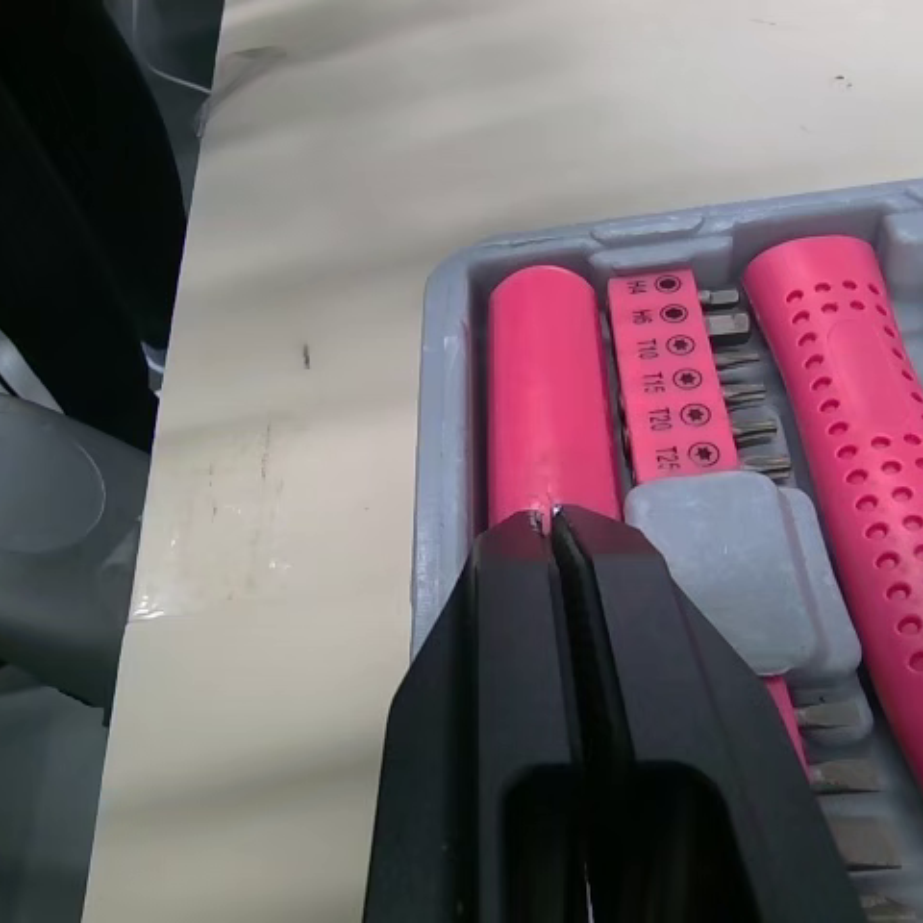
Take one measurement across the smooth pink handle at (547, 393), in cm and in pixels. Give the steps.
Actual size ≈ 1.9 cm
Edges: (489, 396), (606, 390)
Size in the image = √((606 - 489)² + (396 - 390)²) = 117 px
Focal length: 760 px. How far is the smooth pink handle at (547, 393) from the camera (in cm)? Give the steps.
Distance from the camera = focal length · actual size / size in the image = 760 · 1.9 / 117 = 12.3 cm
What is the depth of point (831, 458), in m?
0.111
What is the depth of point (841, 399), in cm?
11.3
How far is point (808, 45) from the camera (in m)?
0.182
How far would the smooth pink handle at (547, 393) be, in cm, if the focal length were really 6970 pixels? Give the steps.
Distance from the camera = focal length · actual size / size in the image = 6970 · 1.9 / 117 = 113.2 cm
